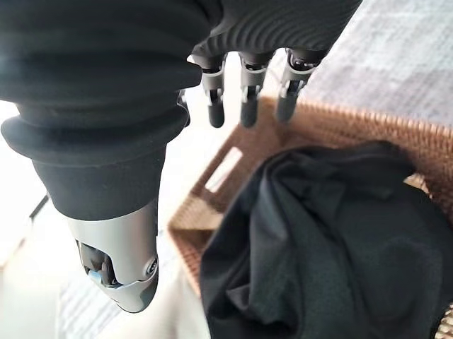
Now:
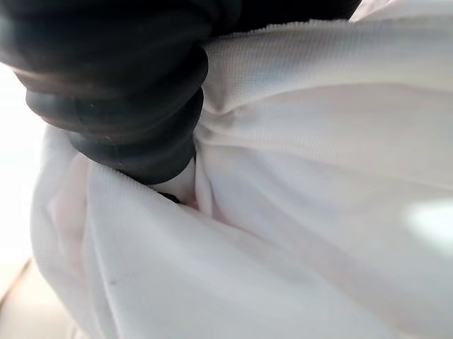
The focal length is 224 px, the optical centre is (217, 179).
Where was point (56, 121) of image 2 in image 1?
moved
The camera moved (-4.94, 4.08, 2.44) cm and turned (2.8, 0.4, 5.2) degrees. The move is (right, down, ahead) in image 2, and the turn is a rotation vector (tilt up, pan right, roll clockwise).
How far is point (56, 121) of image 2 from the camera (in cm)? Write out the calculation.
In image 1: it moved, so can't triangulate
Estimated depth ≈ 6.5 cm
